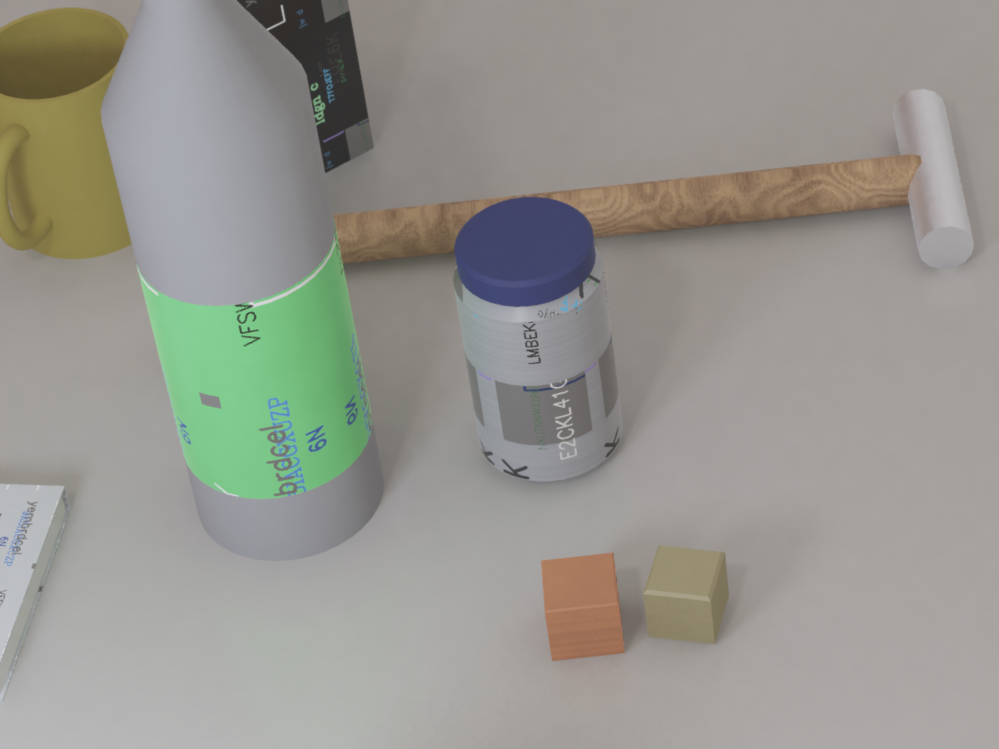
The real-world distance between pixel (327,149) and the mug at (59,134) is approximately 0.15 meters.
Of the mug at (59,134) and the block at (686,594), the one farther from the camera is the mug.
Depth comparison of pixel (189,270) and pixel (112,69): the farther is pixel (112,69).
Depth comparison of pixel (256,330) and pixel (327,149): the farther is pixel (327,149).
From the viewpoint of this photo, the hammer at (727,198) is 1.62 meters away.
